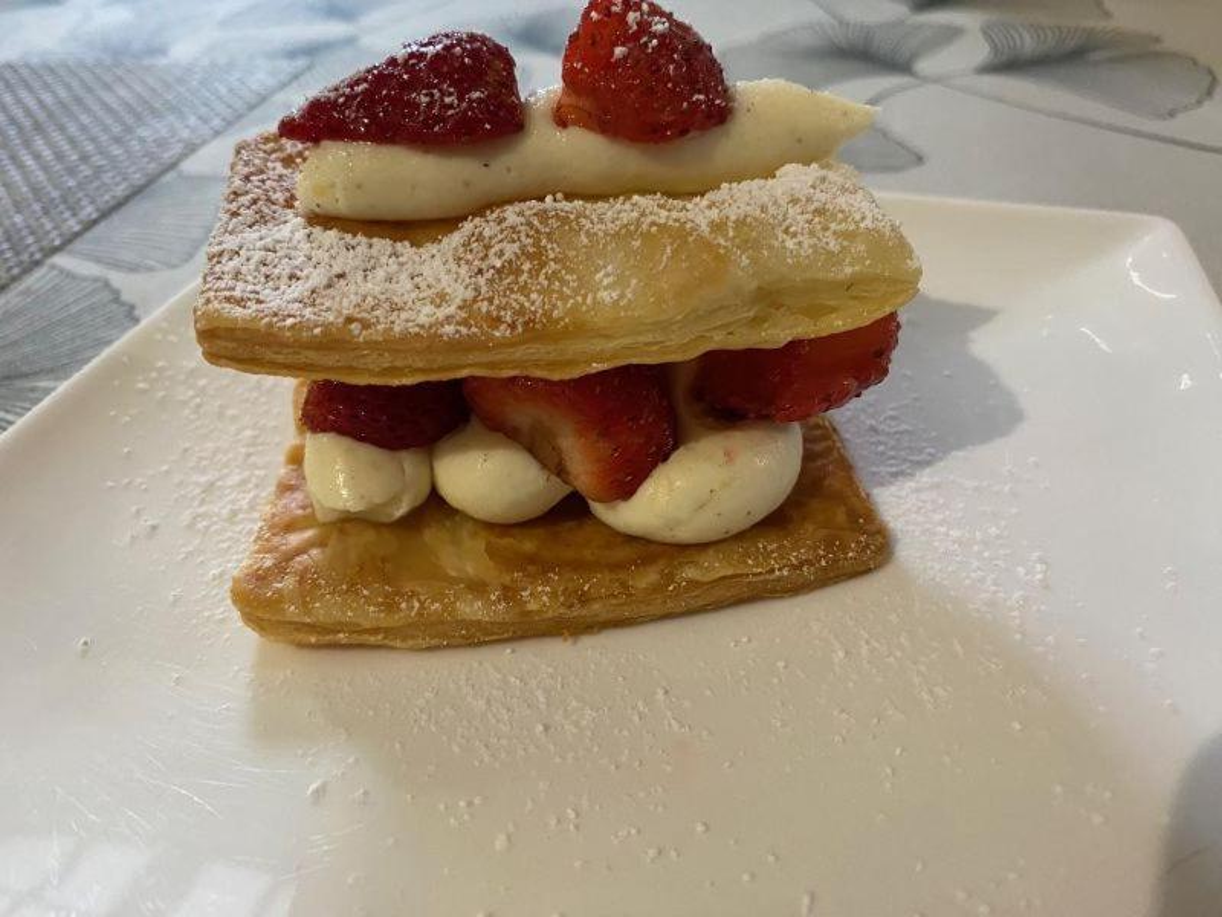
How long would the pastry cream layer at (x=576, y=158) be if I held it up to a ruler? 88 millimeters
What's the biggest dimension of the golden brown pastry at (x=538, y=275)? 103 millimeters
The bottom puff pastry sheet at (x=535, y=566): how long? 105 millimeters
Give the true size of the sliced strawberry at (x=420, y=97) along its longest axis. 35 millimeters
